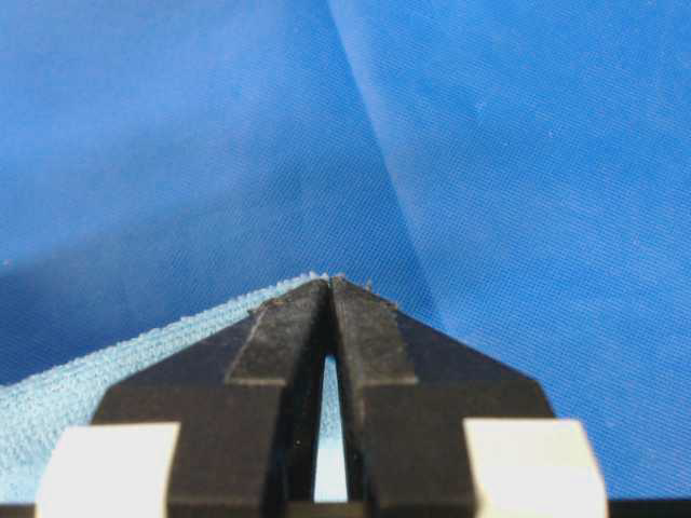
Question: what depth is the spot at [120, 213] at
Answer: Estimated at 0.236 m.

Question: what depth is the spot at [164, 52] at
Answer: Estimated at 0.249 m.

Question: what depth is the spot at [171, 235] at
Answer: Estimated at 0.236 m.

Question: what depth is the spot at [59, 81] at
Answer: Estimated at 0.244 m.

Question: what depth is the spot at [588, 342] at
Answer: Estimated at 0.242 m.

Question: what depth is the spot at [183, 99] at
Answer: Estimated at 0.246 m.

